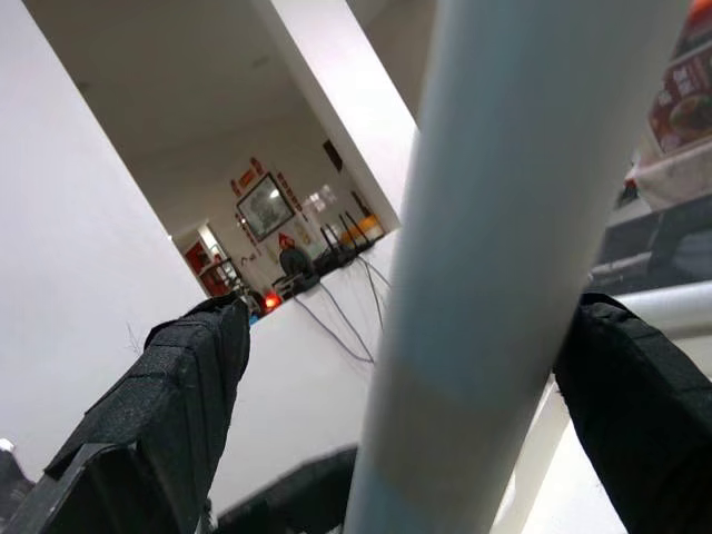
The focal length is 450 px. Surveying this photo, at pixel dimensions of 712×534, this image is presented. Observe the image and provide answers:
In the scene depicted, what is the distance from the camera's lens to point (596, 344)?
0.257ft

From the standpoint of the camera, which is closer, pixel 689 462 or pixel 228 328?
pixel 689 462

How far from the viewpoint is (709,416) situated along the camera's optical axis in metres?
0.061

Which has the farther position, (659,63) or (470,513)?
(470,513)

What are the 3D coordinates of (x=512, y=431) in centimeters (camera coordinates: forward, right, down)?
(8.6, 3.0, 3.3)

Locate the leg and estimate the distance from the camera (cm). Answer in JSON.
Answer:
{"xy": [501, 278], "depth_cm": 7.2}

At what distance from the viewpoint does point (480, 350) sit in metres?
0.076

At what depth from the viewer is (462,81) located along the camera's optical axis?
2.76 inches

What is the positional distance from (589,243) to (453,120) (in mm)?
30

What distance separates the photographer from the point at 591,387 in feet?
0.263

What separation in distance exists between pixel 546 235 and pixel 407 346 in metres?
0.032

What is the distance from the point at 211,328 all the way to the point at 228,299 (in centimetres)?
1.5

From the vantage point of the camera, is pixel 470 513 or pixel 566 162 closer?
pixel 566 162

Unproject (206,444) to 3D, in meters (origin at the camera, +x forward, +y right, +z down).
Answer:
(0.077, -0.026, 0.032)

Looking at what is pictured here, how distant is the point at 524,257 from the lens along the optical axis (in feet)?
0.231

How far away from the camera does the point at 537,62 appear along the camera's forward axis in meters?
0.062

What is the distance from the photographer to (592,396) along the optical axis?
8.0cm
